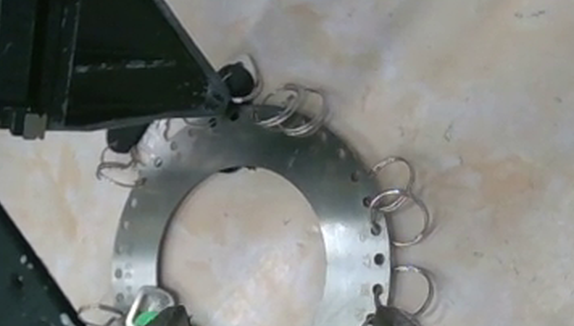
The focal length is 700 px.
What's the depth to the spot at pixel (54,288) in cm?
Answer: 35.2 cm
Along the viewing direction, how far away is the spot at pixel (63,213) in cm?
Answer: 35.6 cm
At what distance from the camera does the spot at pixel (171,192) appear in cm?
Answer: 32.3 cm
